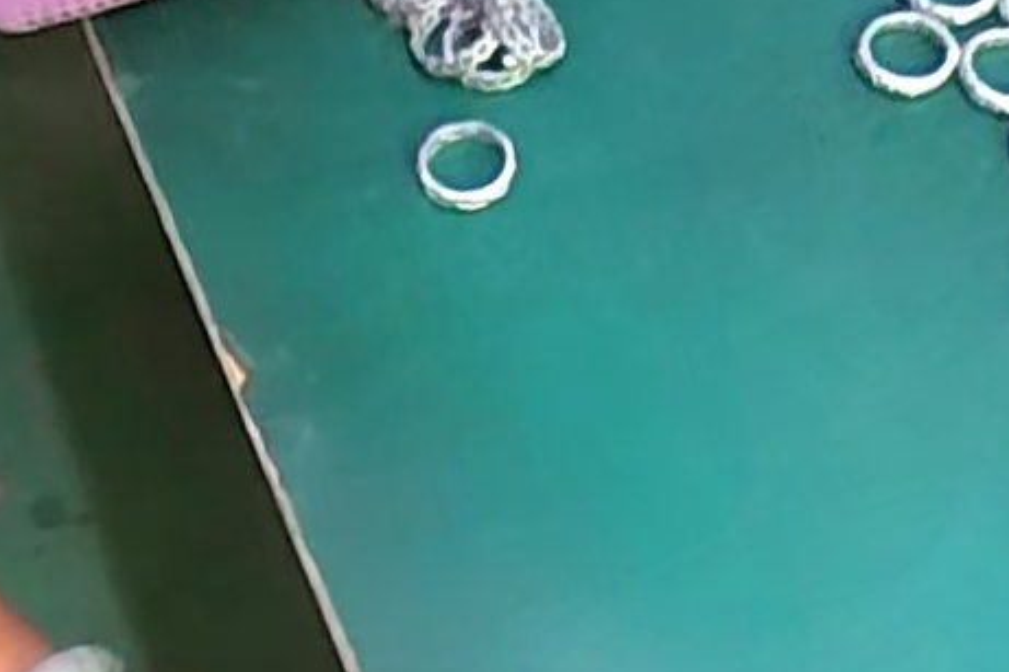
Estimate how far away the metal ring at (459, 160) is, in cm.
32.8
